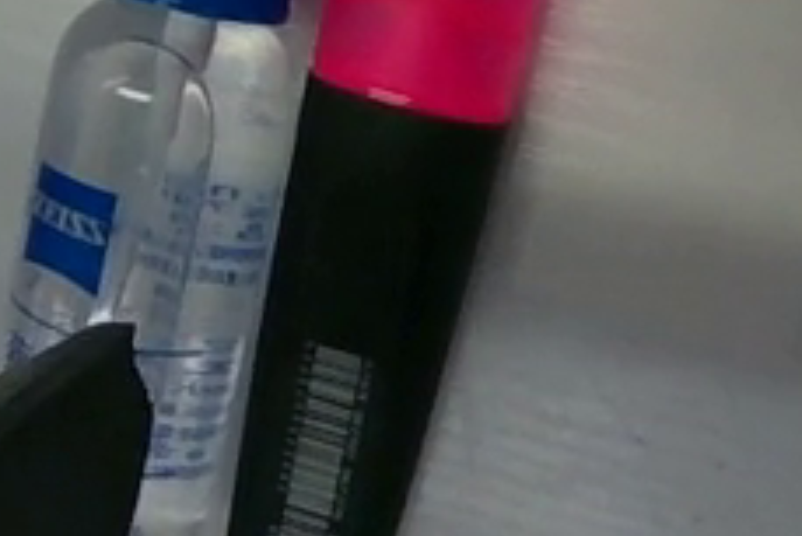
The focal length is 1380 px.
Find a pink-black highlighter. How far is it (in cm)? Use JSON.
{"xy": [429, 26], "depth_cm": 17.3}
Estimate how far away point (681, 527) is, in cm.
19.5
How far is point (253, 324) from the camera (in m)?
0.187
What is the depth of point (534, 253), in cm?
19.1
